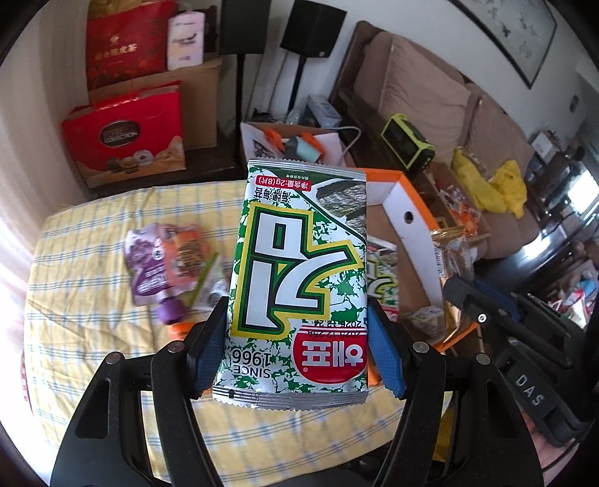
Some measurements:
The surface at x=279, y=418 appears at a camera distance of 180 mm.
The depth of the surface at x=424, y=249 is 299 mm.
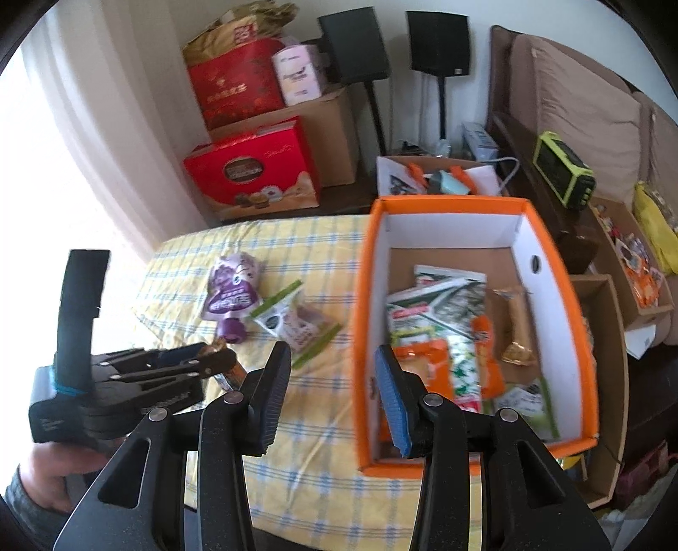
The surface at x=528, y=237 appears at a camera distance of 222 mm.
The depth of the surface at x=353, y=396 is 155 mm.
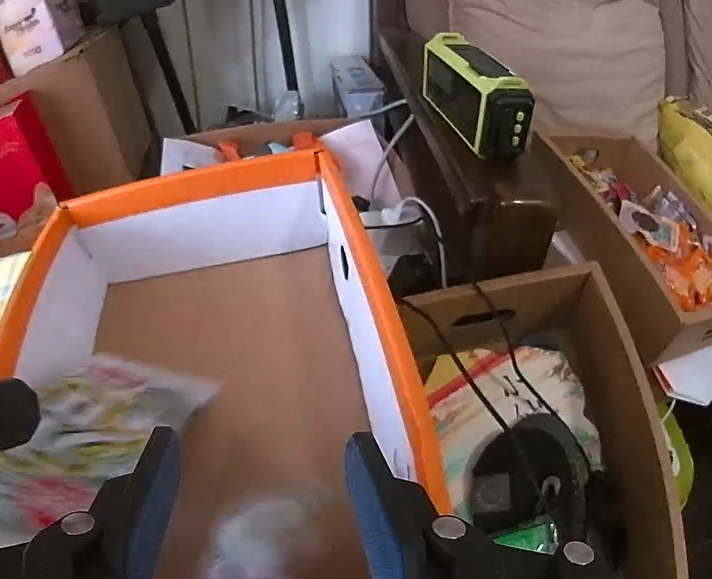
The surface at x=99, y=177 appears at a camera distance of 637 mm.
The depth of the surface at x=273, y=437 is 217 mm.
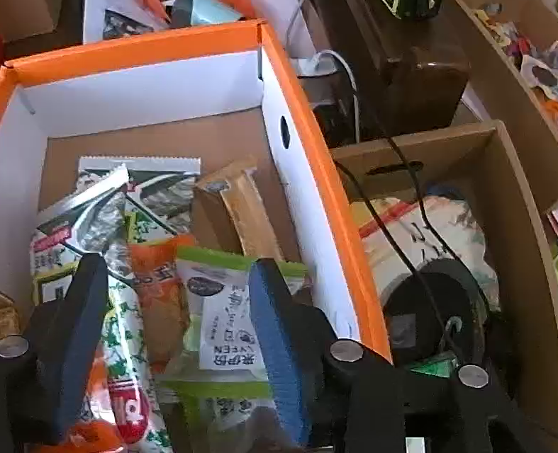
The surface at x=270, y=192 appears at a camera distance of 276 mm.
The depth of the surface at x=281, y=333 is 92 mm.
